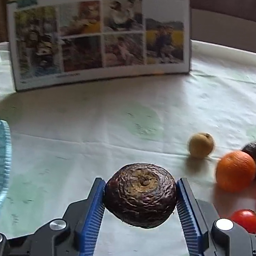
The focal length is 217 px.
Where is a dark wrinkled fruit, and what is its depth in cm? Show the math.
Position in the image: (141, 195)
Edge pixels: (105, 185), (176, 203)
Apparent size = √((176 - 105)² + (203 - 185)²) = 73 px
Physical size ≈ 3.8 cm
Depth = focal length × physical size / apparent size = 217 × 3.8 / 73 = 11.3 cm
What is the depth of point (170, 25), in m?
0.317
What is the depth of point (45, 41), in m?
0.278
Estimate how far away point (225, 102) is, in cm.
30.0
